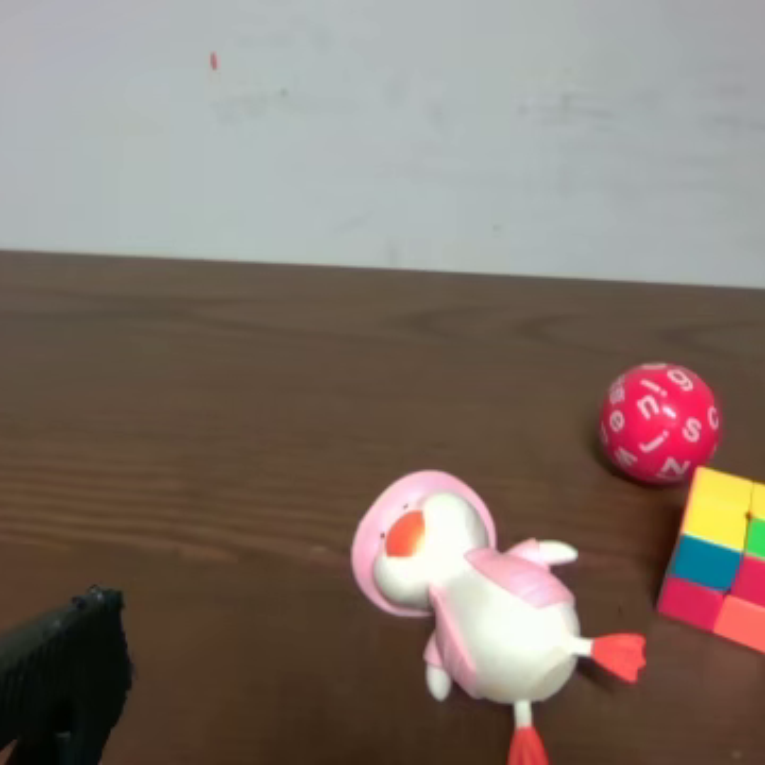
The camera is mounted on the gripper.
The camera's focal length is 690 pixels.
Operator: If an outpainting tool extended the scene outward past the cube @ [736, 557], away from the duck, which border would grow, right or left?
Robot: right
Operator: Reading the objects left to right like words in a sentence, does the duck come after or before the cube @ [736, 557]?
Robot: before
